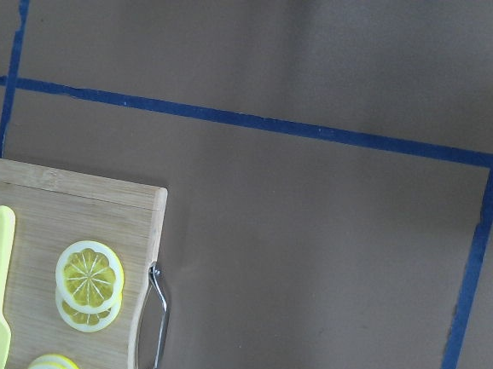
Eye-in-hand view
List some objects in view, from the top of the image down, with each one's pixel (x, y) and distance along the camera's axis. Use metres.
1. lemon slice: [89, 274]; 0.317 m
2. lemon slice: [84, 322]; 0.323 m

